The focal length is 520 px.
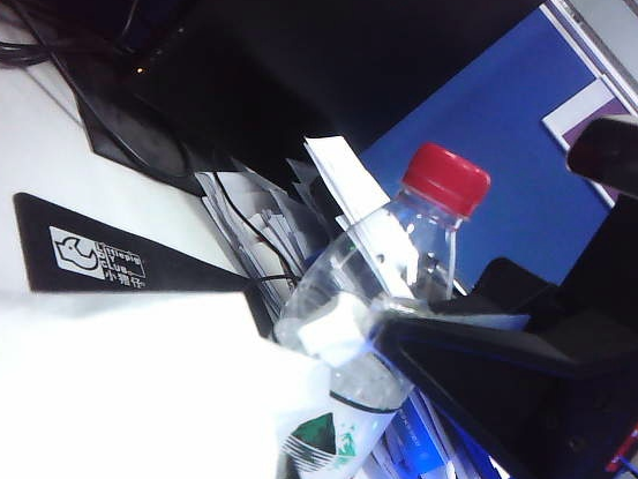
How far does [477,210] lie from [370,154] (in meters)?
0.165

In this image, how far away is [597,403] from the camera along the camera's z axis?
159 millimetres

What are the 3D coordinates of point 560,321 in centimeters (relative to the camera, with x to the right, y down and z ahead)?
(7.8, 2.6, 16.7)

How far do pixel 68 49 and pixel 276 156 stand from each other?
245 millimetres

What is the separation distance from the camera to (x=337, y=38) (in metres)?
0.518

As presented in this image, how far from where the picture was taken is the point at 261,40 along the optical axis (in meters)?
0.480

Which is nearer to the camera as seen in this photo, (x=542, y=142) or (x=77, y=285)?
(x=77, y=285)

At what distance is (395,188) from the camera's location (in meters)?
0.728

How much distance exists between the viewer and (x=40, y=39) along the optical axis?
0.417m

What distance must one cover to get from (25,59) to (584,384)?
0.439 m

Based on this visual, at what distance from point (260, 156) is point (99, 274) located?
12.22 inches

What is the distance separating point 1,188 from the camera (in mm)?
312

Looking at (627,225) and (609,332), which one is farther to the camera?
(627,225)

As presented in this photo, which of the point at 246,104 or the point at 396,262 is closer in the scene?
the point at 396,262

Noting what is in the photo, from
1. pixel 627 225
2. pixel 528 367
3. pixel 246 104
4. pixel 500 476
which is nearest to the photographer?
pixel 528 367

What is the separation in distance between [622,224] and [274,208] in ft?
1.600

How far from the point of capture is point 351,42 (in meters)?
0.529

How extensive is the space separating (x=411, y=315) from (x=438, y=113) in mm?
607

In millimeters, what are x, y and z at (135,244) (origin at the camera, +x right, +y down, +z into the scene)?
(-135, 4, 389)

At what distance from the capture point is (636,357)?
15.2 cm

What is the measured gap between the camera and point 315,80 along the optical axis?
0.551 m

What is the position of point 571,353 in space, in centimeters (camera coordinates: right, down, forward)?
(7.4, 3.4, 15.3)

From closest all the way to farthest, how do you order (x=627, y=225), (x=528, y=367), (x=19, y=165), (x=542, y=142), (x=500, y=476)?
1. (x=528, y=367)
2. (x=627, y=225)
3. (x=19, y=165)
4. (x=500, y=476)
5. (x=542, y=142)
